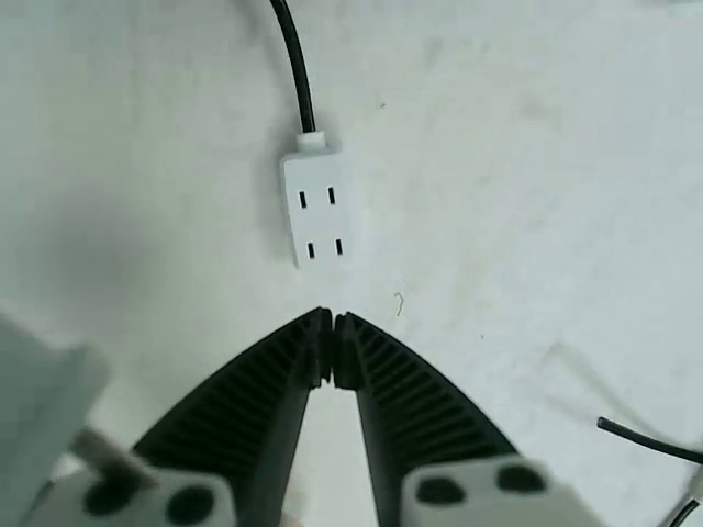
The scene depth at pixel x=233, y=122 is 22.9 cm.
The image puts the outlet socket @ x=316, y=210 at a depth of 23.6 cm.
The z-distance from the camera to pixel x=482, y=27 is 22.0 cm.
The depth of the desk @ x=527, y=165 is 23.4 cm.
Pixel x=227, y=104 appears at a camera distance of 22.7 cm.
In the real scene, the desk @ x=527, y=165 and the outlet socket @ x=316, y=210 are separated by 10.1 cm, point to point.
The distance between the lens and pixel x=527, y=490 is 7.3 cm.
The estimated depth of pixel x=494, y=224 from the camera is 24.2 cm.
